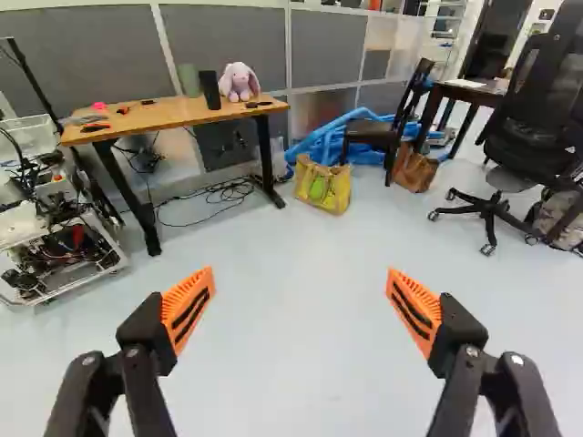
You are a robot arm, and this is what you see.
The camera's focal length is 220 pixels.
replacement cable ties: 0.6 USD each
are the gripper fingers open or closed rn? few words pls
open, fingers wide apart

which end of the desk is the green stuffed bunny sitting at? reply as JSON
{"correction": "the stuffed bunny is pinkish-purple, not green", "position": "right end of the desk"}

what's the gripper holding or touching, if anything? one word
nothing

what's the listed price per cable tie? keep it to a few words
0.6 USD each

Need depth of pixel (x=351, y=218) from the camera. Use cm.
The picture puts pixel (x=351, y=218) at a depth of 160 cm.

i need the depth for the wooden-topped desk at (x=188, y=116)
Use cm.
In this image, the depth of the wooden-topped desk at (x=188, y=116) is roughly 106 cm.

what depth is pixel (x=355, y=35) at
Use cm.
Pixel (x=355, y=35) lies at roughly 193 cm from the camera.

